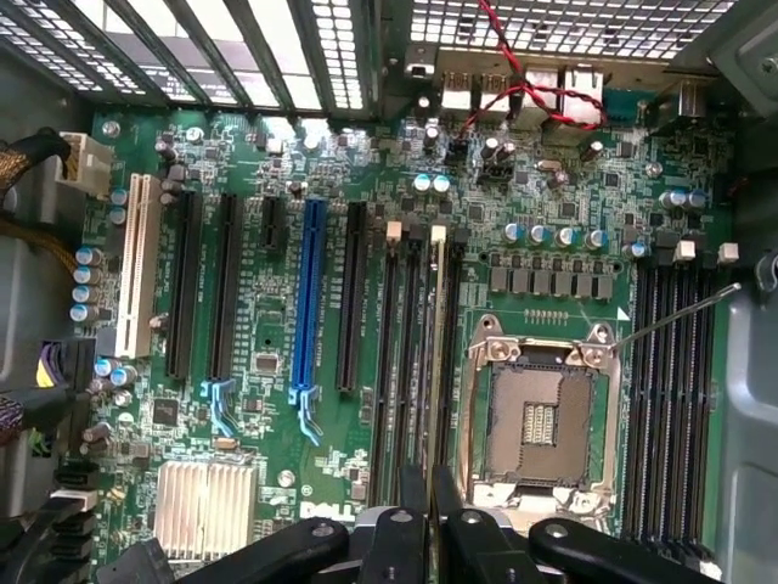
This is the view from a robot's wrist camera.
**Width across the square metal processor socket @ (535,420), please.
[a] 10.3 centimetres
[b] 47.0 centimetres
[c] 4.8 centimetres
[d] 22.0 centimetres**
[c]

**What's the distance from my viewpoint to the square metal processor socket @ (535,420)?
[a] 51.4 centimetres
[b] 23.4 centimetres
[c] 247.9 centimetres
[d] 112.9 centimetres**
[b]

